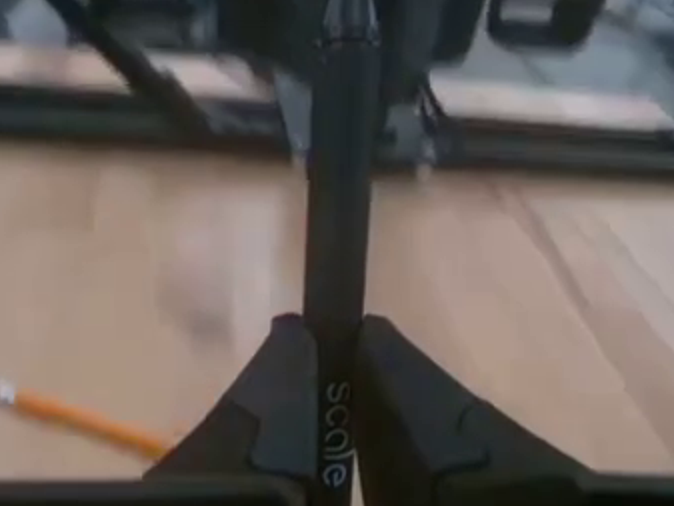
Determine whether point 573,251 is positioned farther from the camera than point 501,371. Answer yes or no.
yes
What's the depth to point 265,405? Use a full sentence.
From the lens, point 265,405 is about 7.1 centimetres away.
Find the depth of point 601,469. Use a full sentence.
The range from the camera to point 601,469 is 35.7 centimetres.
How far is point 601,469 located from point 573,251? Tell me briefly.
Straight-line distance, point 601,469 to point 573,251: 20.2 centimetres.
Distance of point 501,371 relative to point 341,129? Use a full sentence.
The 3D distance between point 341,129 and point 501,371 comes to 32.8 centimetres.
